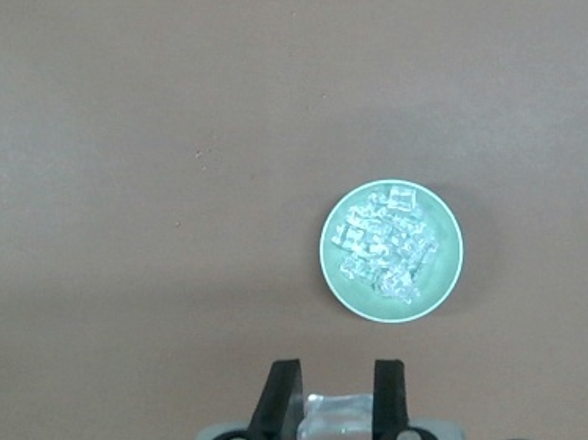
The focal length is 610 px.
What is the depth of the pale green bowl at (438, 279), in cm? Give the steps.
True span: about 13.6 cm
Edge pixels: (320, 251), (463, 251)
Span in pixels = 463 - 320 = 143 px
Depth = focal length * true span / span in pixels = 610 * 13.6 / 143 = 58.0 cm
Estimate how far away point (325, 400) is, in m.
0.177
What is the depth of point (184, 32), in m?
0.638
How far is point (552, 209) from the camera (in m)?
0.614
